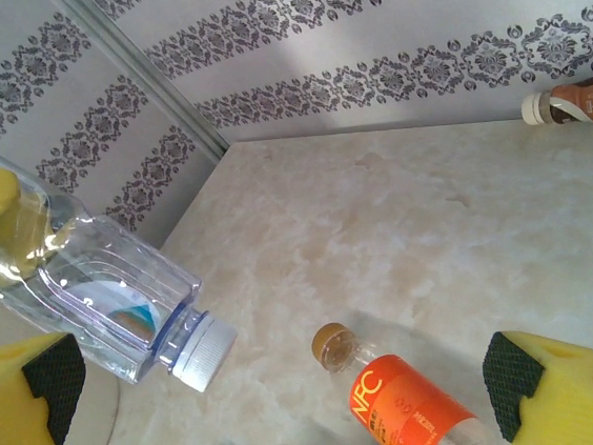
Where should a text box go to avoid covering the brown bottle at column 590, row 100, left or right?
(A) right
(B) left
(B)
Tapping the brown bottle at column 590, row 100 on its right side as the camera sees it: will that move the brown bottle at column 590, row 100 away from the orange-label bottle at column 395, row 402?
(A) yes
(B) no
(B)
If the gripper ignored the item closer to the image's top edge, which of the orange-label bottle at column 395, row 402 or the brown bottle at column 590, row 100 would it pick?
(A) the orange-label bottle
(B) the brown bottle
(A)
